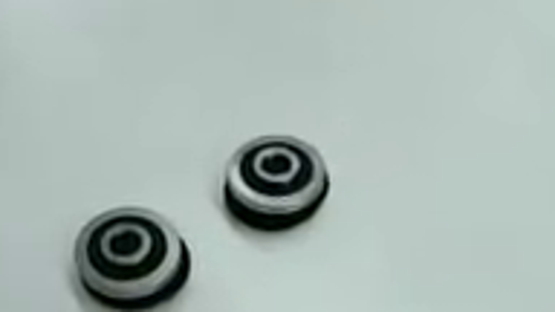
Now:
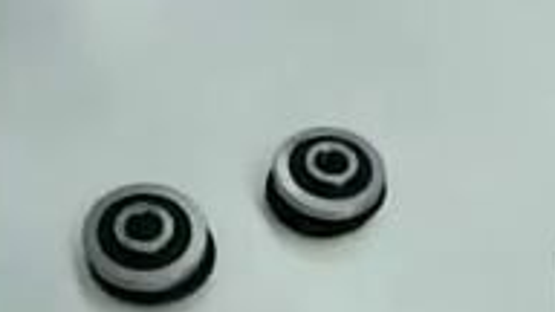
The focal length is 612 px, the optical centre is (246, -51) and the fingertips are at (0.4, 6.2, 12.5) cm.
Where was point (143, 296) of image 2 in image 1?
[132, 302]
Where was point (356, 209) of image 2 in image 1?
[304, 202]
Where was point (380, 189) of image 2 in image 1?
[322, 182]
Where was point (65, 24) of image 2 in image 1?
[17, 69]
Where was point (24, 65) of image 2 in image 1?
out of view
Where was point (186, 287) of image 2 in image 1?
[168, 290]
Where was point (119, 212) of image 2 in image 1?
[104, 234]
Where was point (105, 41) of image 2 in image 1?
[61, 85]
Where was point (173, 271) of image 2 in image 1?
[155, 278]
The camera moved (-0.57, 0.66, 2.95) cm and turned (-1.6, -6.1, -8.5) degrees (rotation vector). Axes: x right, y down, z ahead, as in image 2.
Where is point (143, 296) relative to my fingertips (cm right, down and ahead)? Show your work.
In image 1: (132, 302)
Lens distortion: too large to triangulate
Depth by eye ≈ 17.1 cm
Right of the camera ≈ -3.3 cm
Down from the camera ≈ 11.1 cm
From the fingertips = (right, down, depth) - fingertips = (-3.3, 11.1, 17.1) - (0.4, 6.2, 12.5) = (-3.7, 4.9, 4.6) cm
Would closing now pinch that exact spot? no
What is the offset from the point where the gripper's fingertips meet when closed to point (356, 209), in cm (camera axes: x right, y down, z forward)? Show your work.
In image 1: (304, 202)
Lens distortion: too large to triangulate
Depth by eye ≈ 19.9 cm
Right of the camera ≈ 3.9 cm
Down from the camera ≈ 9.1 cm
From the fingertips = (right, down, depth) - fingertips = (3.9, 9.1, 19.9) - (0.4, 6.2, 12.5) = (3.5, 2.9, 7.4) cm
Would closing now pinch that exact spot? no
